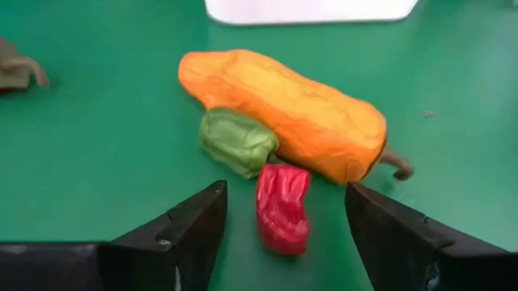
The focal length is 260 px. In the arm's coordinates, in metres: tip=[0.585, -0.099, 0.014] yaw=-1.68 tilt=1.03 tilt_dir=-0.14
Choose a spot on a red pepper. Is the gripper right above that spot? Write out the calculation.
Red pepper: pixel (285, 180)
Spot straight below the gripper: (285, 193)
Offset right in the image ~ -0.002 m
Offset up in the image ~ 0.000 m
Image right, in the arm's axes = (cos(yaw), sin(yaw)) = (cos(-1.68), sin(-1.68)) = (-0.109, -0.994)
Image up, in the arm's axes = (-sin(yaw), cos(yaw)) = (0.994, -0.109)
Move = offset right * image right + offset up * image up = -0.002 * (-0.109, -0.994) + 0.000 * (0.994, -0.109) = (0.000, 0.002) m
Target = tip + move = (0.585, -0.099) + (0.000, 0.002) = (0.585, -0.097) m
Distance to move = sqrt(0.000**2 + 0.002**2) = 0.002 m
Lined up (within 0.02 m)? 0.002 < 0.02, so yes
